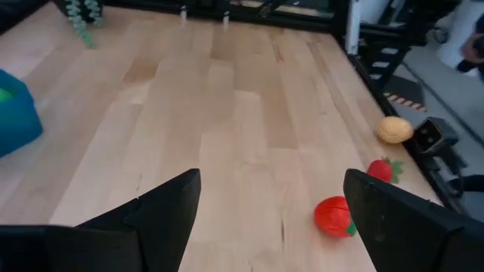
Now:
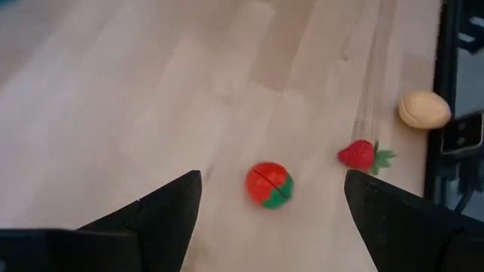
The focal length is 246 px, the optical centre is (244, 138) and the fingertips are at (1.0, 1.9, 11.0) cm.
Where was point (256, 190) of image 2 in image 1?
[336, 221]
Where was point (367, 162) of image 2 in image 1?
[389, 173]
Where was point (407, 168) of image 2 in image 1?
[412, 170]
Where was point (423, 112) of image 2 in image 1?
[397, 130]
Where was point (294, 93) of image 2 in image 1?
[307, 146]
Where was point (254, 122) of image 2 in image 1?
[292, 175]
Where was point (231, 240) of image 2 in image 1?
out of view
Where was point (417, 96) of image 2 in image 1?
[387, 121]
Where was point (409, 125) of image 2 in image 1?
[392, 142]
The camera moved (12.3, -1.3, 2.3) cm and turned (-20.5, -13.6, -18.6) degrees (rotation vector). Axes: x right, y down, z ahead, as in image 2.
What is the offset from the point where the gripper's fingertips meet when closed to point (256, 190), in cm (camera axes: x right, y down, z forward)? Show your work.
Same point in image 1: (336, 221)
Lens distortion: small
Without the rotation = (336, 221) rotated by (20.5, 13.6, 18.6) degrees = (380, 170)
Disparity in x = 380 - 256 = 124 px
Pixels from centre = 380 - 244 = 136 px
Depth = (focal length · move right - pixels from centre · move ahead) / disparity = (246 · 12.3 - 136 · 2.3) / 124 = (3025.8 - 312.8) / 124 = 2713 / 124 = 21.9 cm
Right of the camera = (x - centre x) · depth / focal length = (256 - 244) · 21.9 / 246 = 1.1 cm
Down from the camera = (y - centre y) · depth / focal length = (190 - 138) · 21.9 / 246 = 4.6 cm
From the fingertips = (right, down, depth) - fingertips = (1.1, 4.6, 21.9) - (1.0, 1.9, 11.0) = (0.1, 2.7, 10.9) cm
Between the fingers? no
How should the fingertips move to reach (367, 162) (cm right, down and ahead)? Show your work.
Same point in image 1: (389, 173)
Lens distortion: small
Without the rotation = (389, 173) rotated by (20.5, 13.6, 18.6) degrees = (468, 146)
Disparity in x = 468 - 367 = 101 px
Pixels from centre = 468 - 244 = 224 px
Depth = (focal length · move right - pixels from centre · move ahead) / disparity = (246 · 12.3 - 224 · 2.3) / 101 = (3025.8 - 515.2) / 101 = 2510.6 / 101 = 24.9 cm
Right of the camera = (x - centre x) · depth / focal length = (367 - 244) · 24.9 / 246 = 12.4 cm
Down from the camera = (y - centre y) · depth / focal length = (162 - 138) · 24.9 / 246 = 2.4 cm
From the fingertips = (right, down, depth) - fingertips = (12.4, 2.4, 24.9) - (1.0, 1.9, 11.0) = (11.4, 0.5, 13.9) cm
Between the fingers? no
